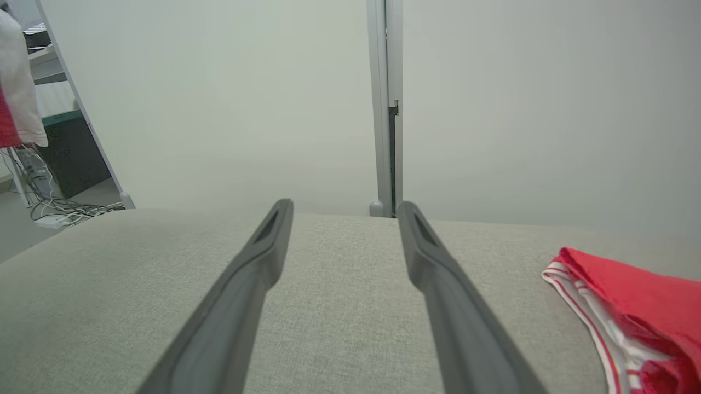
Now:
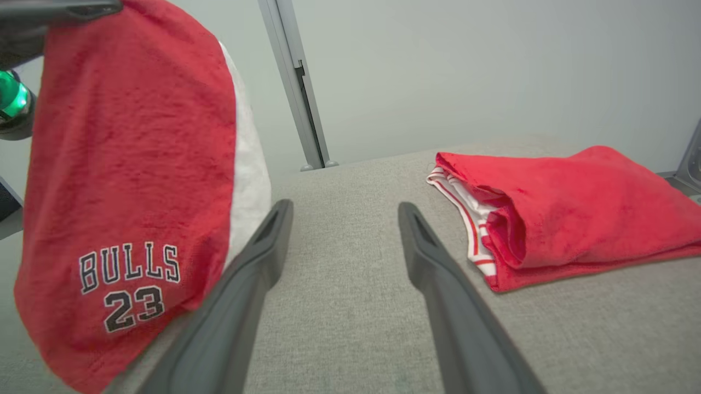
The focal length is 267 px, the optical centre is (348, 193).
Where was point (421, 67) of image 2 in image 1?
[527, 125]
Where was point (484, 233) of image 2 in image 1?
[635, 384]
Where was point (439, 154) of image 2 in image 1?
[565, 250]
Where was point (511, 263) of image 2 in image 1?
out of view
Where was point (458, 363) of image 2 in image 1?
on the gripper
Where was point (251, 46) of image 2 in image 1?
[352, 81]
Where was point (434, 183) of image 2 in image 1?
[551, 281]
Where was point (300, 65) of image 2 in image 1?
[395, 105]
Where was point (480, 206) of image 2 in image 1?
[626, 340]
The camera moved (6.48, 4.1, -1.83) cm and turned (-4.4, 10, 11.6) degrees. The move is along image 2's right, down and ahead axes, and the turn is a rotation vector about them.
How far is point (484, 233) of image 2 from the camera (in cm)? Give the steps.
Match in image 1: (635, 384)
Lens distortion: too large to triangulate
Depth by eye ~ 21.4 cm
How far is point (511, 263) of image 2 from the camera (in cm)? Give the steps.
Match in image 1: out of view, so can't triangulate
Depth by eye ~ 18.5 cm
